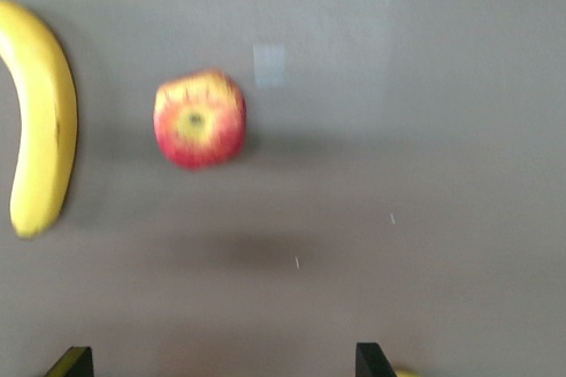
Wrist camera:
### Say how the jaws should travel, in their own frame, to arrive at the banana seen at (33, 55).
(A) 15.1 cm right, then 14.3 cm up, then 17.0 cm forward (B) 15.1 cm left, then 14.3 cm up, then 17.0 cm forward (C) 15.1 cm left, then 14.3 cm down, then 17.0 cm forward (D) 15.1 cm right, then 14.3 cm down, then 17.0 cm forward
B

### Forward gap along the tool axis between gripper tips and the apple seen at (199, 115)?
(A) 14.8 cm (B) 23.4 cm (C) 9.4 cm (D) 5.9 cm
A

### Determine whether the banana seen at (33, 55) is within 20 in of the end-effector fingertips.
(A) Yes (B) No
A

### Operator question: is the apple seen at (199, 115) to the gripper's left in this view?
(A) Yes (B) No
A

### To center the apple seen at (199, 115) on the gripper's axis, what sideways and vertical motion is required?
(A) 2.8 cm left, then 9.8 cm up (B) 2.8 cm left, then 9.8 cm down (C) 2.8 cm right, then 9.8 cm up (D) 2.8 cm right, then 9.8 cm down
A

